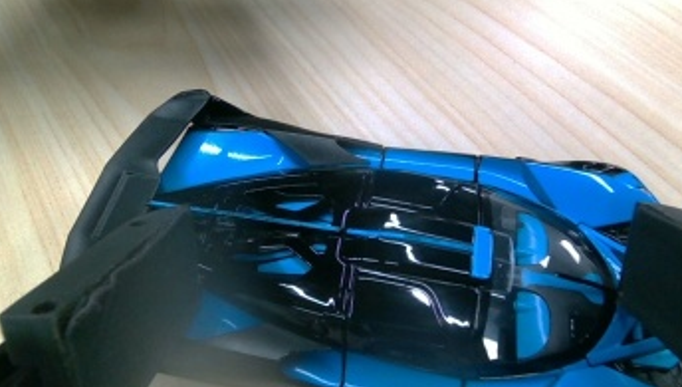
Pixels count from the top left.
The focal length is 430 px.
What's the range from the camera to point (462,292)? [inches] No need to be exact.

3 inches.

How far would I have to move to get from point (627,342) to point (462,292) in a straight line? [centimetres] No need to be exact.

4 centimetres.

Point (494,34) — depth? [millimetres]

166 millimetres.

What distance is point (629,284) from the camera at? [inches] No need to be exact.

3 inches.

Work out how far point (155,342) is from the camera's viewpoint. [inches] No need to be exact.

3 inches.

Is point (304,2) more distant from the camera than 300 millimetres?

No.

